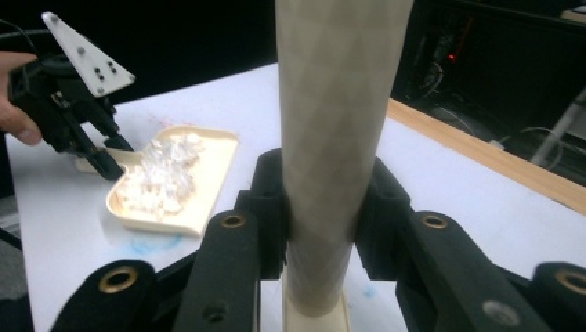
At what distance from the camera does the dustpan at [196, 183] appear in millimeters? 356mm
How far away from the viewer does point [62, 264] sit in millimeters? 269mm
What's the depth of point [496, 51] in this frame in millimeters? 1531mm
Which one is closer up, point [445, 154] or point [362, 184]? point [362, 184]
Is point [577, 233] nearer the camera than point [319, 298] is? no
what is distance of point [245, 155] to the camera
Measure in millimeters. 400mm
